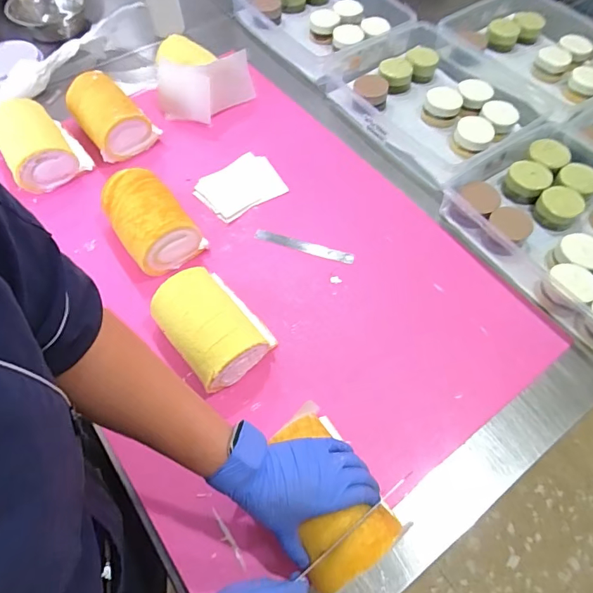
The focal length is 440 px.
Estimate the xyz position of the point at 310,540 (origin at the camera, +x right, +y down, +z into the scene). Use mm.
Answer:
(14, 243, 439)

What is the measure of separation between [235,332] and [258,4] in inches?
33.91

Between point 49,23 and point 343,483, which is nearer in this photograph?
point 343,483

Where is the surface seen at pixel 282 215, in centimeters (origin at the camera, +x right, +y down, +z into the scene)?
(-2.3, -13.6, 74.0)

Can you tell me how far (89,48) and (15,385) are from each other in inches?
36.30

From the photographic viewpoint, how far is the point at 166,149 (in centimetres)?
81.3

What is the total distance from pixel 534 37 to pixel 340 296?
78.8 cm

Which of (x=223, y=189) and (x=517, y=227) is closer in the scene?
(x=517, y=227)

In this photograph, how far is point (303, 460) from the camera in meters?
0.451

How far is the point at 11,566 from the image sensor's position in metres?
0.205

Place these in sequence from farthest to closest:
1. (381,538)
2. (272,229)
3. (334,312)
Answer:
(272,229), (334,312), (381,538)

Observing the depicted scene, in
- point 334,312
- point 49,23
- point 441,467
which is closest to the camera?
point 441,467

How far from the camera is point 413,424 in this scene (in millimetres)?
582

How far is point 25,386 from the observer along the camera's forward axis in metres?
0.237

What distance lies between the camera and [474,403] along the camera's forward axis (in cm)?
59.2

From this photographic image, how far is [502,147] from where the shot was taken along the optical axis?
2.469ft

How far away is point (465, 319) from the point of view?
65.3 cm

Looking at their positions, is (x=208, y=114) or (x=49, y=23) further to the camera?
(x=49, y=23)

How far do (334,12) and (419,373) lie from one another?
0.823 metres

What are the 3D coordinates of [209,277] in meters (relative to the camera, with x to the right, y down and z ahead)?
(-0.122, -0.026, 0.617)

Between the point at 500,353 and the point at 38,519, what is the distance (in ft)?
1.912

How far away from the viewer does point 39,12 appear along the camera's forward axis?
992 millimetres

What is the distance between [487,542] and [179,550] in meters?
0.963
